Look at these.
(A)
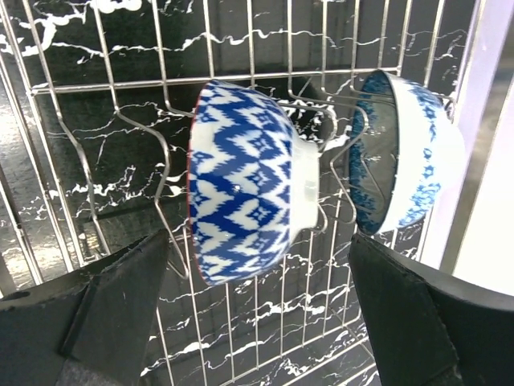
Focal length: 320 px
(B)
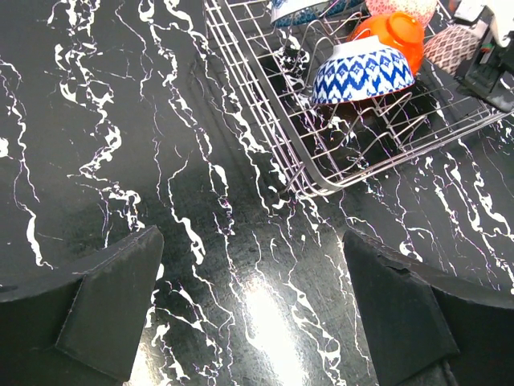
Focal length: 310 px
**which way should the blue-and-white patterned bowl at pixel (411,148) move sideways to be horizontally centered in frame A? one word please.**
left

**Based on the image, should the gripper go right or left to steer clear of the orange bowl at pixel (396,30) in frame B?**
left

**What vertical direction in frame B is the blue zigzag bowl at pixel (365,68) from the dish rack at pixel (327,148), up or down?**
up

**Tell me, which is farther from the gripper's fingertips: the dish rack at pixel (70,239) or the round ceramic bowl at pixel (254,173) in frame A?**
dish rack

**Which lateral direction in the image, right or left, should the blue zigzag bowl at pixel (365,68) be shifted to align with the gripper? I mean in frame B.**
left

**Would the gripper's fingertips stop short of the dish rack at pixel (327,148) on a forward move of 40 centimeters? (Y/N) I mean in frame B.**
N

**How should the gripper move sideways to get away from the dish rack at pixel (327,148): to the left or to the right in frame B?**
left

